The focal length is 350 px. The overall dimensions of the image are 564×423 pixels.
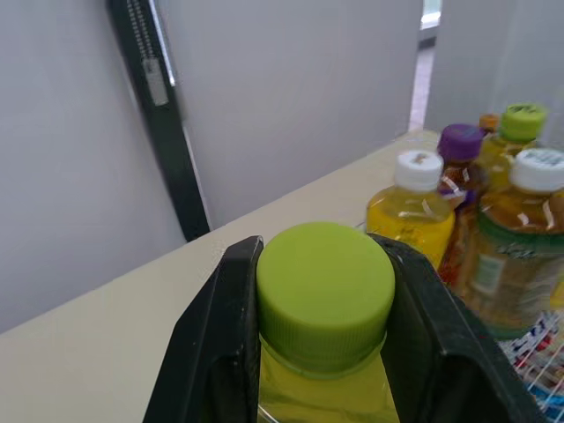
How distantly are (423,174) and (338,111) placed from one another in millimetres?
683

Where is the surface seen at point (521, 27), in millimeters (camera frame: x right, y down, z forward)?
(566, -438, 814)

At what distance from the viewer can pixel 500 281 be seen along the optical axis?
0.850 ft

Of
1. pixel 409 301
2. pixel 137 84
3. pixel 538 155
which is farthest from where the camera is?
pixel 137 84

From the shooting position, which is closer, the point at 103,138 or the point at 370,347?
the point at 370,347

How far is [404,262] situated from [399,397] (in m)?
0.028

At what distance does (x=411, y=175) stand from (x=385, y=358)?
0.177m

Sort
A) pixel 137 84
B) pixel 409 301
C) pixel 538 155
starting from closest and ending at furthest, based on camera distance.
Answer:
pixel 409 301 → pixel 538 155 → pixel 137 84

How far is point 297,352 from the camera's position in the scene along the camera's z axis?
0.237 ft

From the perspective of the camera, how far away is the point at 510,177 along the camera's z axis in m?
0.235

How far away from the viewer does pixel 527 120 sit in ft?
0.924

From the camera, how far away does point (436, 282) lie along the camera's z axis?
7.1 centimetres

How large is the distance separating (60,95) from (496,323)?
64.0 cm

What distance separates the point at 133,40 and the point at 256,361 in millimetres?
585

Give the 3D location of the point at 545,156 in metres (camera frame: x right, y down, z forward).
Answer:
(0.169, -0.036, 0.222)

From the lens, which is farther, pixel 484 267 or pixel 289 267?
pixel 484 267

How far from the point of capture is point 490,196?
0.249m

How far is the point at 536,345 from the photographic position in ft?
1.148

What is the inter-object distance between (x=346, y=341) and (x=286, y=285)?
1.6 centimetres

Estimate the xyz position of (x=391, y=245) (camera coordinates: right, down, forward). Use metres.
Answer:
(0.027, 0.008, 0.085)

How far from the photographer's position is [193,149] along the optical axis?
694 mm

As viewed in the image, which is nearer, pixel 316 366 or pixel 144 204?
pixel 316 366

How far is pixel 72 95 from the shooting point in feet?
1.770
